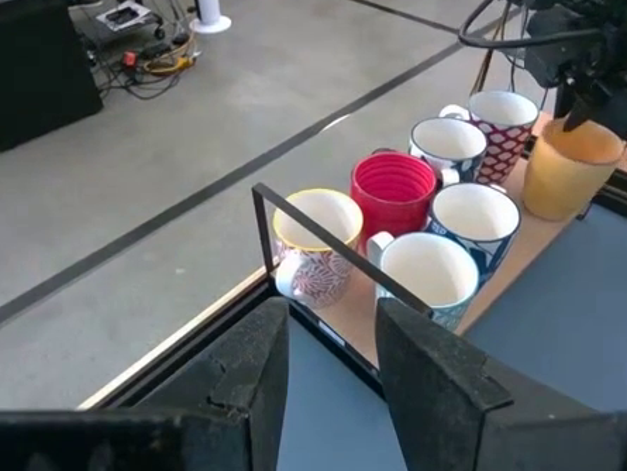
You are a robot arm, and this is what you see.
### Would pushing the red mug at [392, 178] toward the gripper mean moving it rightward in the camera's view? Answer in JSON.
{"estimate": "no"}

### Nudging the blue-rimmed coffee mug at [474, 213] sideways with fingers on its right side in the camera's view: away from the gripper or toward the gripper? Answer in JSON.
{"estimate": "toward the gripper"}

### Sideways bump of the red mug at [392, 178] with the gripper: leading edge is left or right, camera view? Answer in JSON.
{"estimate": "right"}

